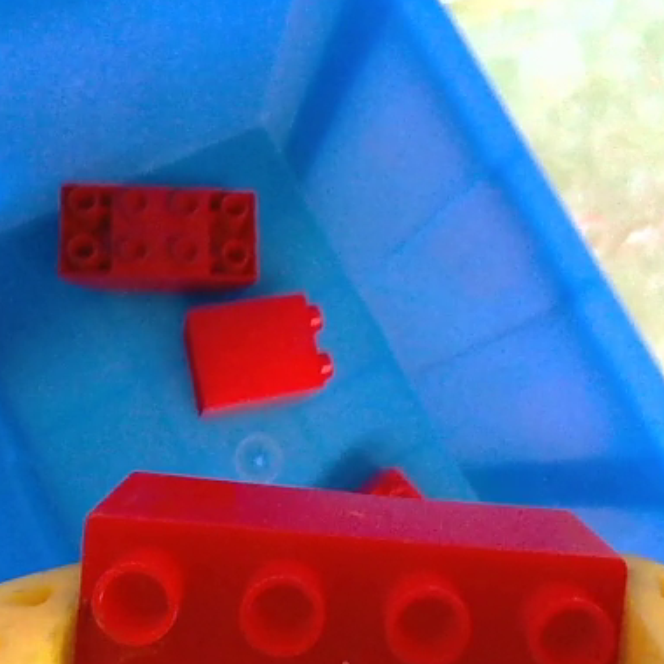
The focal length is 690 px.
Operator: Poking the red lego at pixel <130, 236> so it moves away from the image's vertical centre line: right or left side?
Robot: right
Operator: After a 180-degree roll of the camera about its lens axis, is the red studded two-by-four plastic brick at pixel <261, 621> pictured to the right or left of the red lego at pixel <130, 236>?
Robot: left
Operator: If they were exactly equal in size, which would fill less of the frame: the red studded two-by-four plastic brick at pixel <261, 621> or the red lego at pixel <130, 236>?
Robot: the red lego
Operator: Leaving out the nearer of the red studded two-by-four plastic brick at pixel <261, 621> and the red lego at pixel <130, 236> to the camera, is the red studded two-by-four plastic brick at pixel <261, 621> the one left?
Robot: no
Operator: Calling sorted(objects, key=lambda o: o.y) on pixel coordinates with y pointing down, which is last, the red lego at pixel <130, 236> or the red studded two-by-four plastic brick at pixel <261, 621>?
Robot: the red studded two-by-four plastic brick
